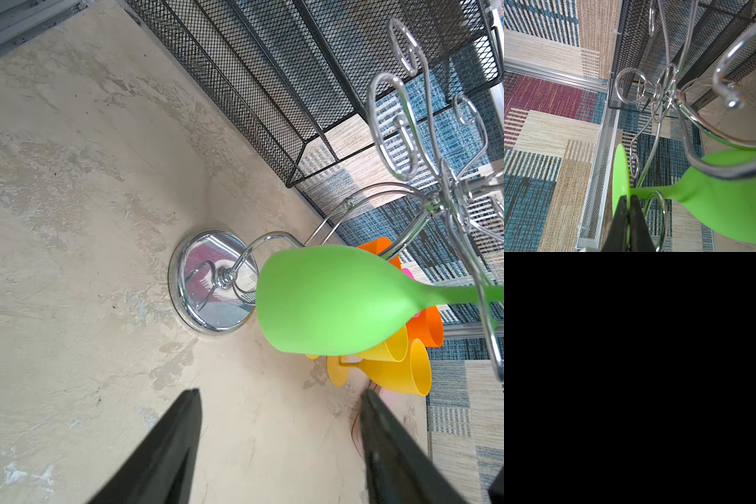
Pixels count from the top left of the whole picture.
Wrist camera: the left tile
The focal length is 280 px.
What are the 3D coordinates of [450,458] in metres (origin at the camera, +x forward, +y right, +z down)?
(0.731, 0.546, 0.529)

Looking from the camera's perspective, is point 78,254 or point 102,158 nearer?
point 78,254

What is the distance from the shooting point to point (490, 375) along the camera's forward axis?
749 mm

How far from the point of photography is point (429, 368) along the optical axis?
18.07 inches

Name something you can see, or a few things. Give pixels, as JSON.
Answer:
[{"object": "wine glass rack", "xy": [217, 280]}]

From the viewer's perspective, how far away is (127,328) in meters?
0.34

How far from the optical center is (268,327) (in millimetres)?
216

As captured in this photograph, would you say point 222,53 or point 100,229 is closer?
point 100,229

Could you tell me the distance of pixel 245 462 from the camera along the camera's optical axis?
0.39 meters

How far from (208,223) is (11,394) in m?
0.27

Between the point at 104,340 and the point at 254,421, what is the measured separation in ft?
0.77

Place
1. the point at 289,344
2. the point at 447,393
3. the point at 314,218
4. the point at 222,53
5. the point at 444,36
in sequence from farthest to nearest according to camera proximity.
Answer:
the point at 447,393 > the point at 314,218 > the point at 222,53 > the point at 444,36 > the point at 289,344

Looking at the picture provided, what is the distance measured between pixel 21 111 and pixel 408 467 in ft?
1.41

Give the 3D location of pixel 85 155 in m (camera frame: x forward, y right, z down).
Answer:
(0.359, -0.196, -0.109)

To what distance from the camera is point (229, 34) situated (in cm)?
43.6

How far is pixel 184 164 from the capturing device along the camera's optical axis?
445 mm

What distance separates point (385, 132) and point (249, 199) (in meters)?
0.27

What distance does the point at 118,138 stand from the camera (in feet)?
1.28
